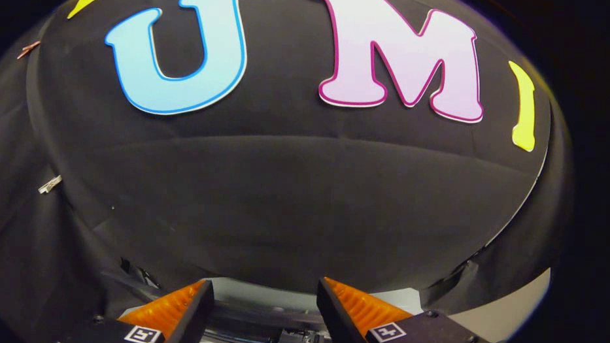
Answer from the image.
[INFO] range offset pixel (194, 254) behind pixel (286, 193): 5.1 inches
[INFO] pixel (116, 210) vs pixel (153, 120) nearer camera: pixel (153, 120)
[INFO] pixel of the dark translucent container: dark translucent container not visible
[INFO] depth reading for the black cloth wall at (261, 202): 17.6 inches
